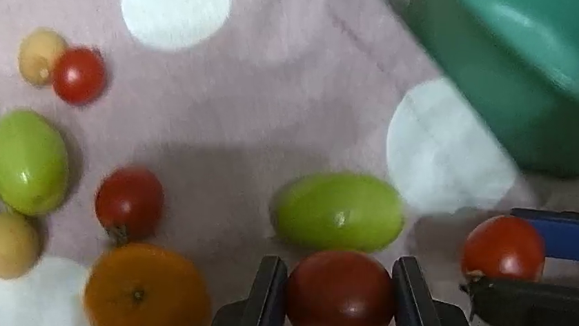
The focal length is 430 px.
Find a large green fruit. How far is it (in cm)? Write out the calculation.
Pixel: (353, 212)
Edge pixels: (274, 207), (403, 215)
Size in pixels = sqrt((403 - 274)^2 + (215 - 207)^2) = 129 px
Real size ≈ 5.1 cm
Depth = focal length * real size / size in pixels = 430 * 5.1 / 129 = 17.0 cm
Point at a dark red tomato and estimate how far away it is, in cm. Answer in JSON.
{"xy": [503, 246], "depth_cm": 12.8}
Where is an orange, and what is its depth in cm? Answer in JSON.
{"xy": [146, 299], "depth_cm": 11.6}
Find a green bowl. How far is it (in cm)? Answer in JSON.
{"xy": [507, 59], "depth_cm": 18.1}
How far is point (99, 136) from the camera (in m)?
0.178
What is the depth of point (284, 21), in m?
0.239
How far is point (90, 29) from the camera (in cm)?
19.9
